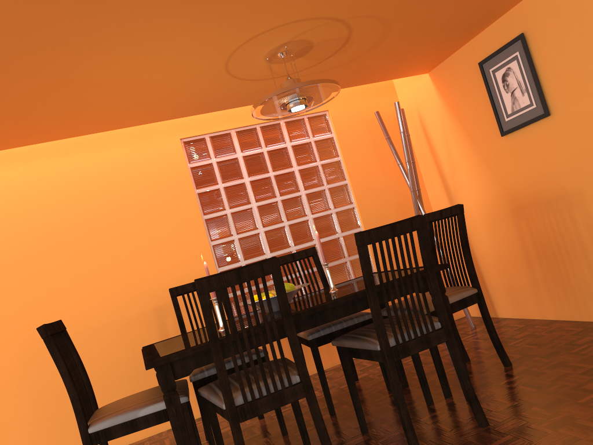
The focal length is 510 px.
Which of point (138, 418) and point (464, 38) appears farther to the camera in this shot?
point (464, 38)

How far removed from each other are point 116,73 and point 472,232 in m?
2.46

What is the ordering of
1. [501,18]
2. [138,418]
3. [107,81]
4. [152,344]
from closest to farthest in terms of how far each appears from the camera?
1. [138,418]
2. [107,81]
3. [152,344]
4. [501,18]

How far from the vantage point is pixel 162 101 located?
259 cm

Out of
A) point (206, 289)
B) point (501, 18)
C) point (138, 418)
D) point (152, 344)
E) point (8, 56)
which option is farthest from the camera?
point (501, 18)

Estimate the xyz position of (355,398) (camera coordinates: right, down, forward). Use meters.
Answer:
(0.24, 0.73, 2.12)

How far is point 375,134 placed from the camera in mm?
3780

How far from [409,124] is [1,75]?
2.75 meters

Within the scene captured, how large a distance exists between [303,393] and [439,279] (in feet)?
2.63

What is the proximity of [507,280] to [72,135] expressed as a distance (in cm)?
271

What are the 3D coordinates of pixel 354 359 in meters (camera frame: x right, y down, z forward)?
(0.39, 0.92, 3.45)

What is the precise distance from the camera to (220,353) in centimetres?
163

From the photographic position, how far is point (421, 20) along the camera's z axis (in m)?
2.52

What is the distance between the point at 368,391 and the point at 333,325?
0.44 m

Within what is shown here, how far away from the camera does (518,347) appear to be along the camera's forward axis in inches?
105

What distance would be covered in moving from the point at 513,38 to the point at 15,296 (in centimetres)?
310

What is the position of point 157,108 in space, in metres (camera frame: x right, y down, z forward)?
(-0.72, -0.59, 2.66)

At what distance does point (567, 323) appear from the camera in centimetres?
284

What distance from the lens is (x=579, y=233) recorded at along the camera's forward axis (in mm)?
2678

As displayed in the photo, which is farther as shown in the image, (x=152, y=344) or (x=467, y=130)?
(x=467, y=130)

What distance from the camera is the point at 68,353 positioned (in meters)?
2.05

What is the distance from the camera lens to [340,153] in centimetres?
369

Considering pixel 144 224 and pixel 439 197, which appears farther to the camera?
pixel 439 197
